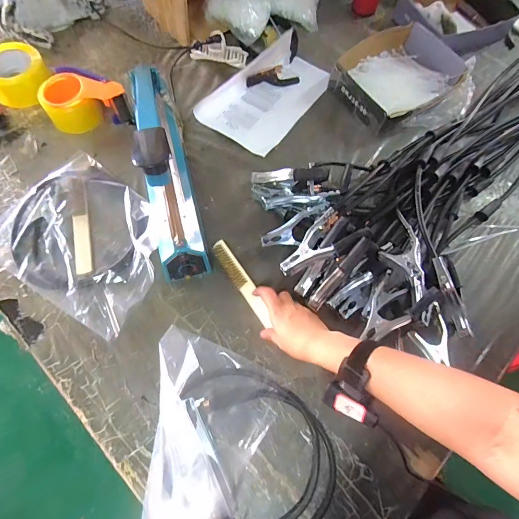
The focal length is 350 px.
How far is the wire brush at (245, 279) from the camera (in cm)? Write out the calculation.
Edge pixels: (214, 243), (271, 324)
Physical span across the view ≈ 16.4 cm
Span in pixels = √((271 − 214)² + (324 − 243)²) = 99 px
Distance from the camera = focal length × physical span ÷ span in pixels = 350 × 16.4 ÷ 99 = 58.0 cm
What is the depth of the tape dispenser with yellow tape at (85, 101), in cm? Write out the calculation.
Edge pixels: (38, 102), (127, 102)
Physical span across the view ≈ 17.5 cm
Span in pixels = 127 − 38 = 89 px
Distance from the camera = focal length × physical span ÷ span in pixels = 350 × 17.5 ÷ 89 = 68.8 cm
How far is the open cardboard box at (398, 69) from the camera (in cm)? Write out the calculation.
Edge pixels: (353, 113), (437, 37)
Physical span across the view ≈ 24.9 cm
Span in pixels = √((437 − 353)² + (113 − 37)²) = 113 px
Distance from the camera = focal length × physical span ÷ span in pixels = 350 × 24.9 ÷ 113 = 77.1 cm
